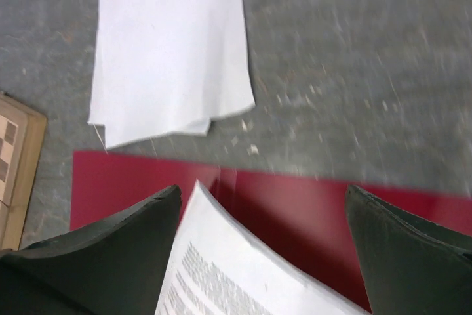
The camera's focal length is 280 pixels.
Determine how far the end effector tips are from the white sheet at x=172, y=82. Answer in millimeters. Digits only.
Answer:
216
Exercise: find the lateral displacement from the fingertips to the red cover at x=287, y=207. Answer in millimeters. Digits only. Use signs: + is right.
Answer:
+21
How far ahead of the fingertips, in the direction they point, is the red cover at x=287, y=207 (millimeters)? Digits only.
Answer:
43
